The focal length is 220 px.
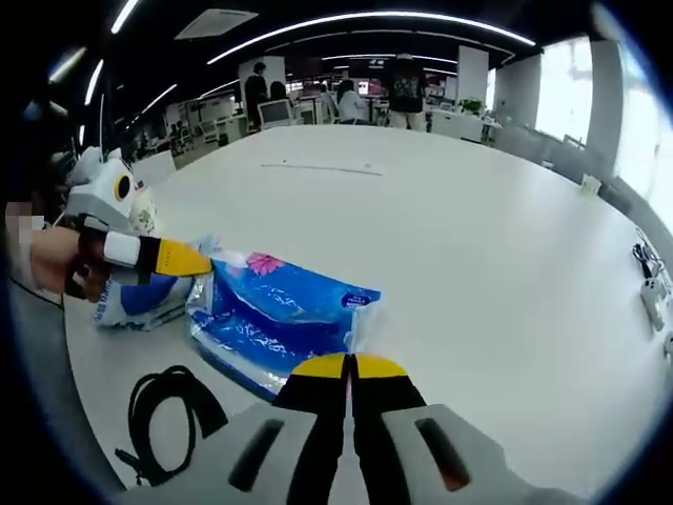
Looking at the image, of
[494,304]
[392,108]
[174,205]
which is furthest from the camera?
[392,108]

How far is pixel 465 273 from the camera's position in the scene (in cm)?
19.9

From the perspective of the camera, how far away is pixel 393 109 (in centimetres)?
215.2

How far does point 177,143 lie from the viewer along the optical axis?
11.579ft

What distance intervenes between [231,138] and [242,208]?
404.7cm

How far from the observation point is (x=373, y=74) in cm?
236.6

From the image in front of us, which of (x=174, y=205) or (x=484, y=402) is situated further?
(x=174, y=205)

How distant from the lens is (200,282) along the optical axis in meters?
0.152

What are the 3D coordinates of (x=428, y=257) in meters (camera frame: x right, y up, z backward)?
(0.085, -0.001, -0.219)

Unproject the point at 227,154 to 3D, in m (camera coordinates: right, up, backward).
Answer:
(-0.412, 0.358, -0.638)

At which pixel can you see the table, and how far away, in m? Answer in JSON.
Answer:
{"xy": [472, 251], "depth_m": 0.222}

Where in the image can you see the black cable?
(168,410)

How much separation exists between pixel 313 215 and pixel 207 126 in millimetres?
4852

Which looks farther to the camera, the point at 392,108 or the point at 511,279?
the point at 392,108

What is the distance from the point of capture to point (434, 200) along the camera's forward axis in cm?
31.3

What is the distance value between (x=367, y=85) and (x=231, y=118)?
93.16 inches

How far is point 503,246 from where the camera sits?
0.228 meters

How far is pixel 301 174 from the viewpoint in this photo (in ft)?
1.326

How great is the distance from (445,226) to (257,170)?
0.406 meters
